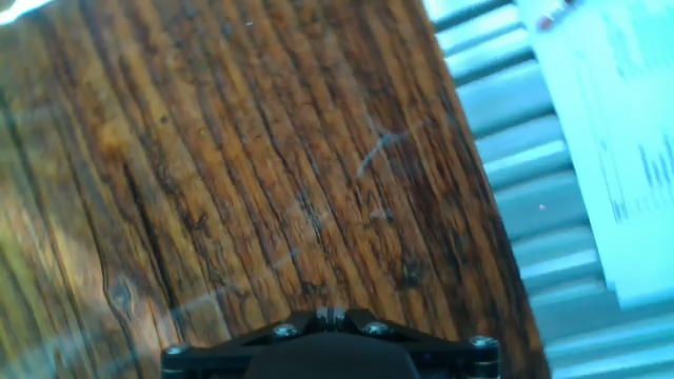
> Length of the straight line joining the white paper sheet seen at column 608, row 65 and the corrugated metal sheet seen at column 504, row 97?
6 cm.
